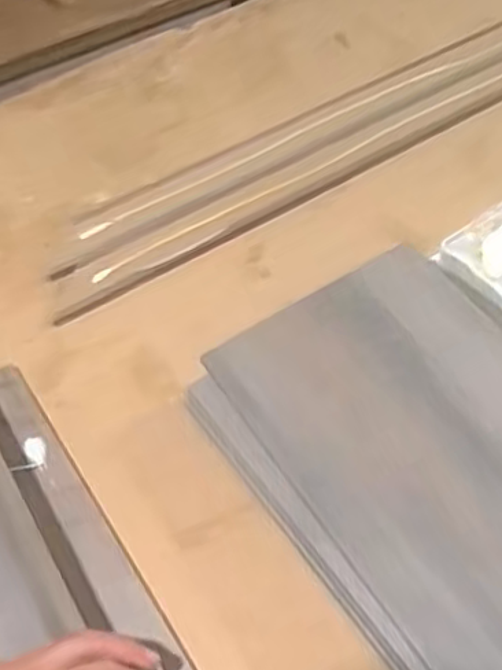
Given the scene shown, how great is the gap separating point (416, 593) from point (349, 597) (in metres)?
0.042

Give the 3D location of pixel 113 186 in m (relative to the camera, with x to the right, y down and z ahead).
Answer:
(-0.125, -0.136, 0.706)

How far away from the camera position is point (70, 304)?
2.125 ft

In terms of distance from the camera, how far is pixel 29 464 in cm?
55.3

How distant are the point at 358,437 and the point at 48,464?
0.222m

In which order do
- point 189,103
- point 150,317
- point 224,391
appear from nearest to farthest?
point 224,391 → point 150,317 → point 189,103

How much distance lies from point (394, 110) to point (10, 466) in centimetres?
47.1

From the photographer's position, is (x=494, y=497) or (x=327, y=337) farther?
(x=327, y=337)

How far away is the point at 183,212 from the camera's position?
68.5 cm

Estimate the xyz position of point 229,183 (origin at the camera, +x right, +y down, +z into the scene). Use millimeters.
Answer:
(-19, -138, 700)

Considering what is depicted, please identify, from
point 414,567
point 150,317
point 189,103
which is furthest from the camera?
point 189,103

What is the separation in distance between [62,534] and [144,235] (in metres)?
0.267

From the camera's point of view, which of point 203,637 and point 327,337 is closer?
point 203,637

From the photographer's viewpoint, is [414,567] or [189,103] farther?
[189,103]

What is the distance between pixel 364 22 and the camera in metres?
0.820

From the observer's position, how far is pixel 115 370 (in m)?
0.608

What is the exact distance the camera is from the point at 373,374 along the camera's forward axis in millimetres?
546

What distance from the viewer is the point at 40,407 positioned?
58.5 cm

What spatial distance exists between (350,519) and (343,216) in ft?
0.933

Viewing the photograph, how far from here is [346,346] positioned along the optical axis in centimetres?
55.4

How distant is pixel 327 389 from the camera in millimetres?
545

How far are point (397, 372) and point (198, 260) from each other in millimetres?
211

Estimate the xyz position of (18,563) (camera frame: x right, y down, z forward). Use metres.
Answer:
(-0.152, 0.150, 0.516)
